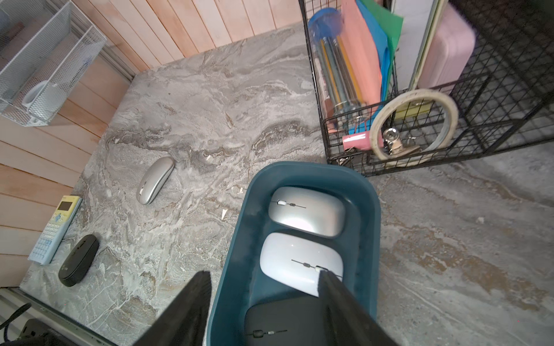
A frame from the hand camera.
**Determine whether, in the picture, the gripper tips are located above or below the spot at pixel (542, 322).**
Above.

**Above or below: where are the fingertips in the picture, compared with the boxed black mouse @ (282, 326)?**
Above.

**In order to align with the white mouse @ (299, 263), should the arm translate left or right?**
Right.

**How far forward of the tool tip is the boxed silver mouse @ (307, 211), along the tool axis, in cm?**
15.5cm.

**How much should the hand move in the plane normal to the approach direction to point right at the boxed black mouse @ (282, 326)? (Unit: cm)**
Right: 1.8cm; down: 16.8cm.

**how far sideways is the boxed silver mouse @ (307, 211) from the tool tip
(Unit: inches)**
Right: 2.2in.

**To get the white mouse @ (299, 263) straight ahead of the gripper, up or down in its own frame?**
Down.

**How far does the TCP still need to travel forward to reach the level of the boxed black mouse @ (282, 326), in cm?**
6.5cm.

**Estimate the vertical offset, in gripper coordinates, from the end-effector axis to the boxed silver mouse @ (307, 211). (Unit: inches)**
Down: 3.1in.

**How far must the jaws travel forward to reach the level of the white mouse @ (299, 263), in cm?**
10.8cm.

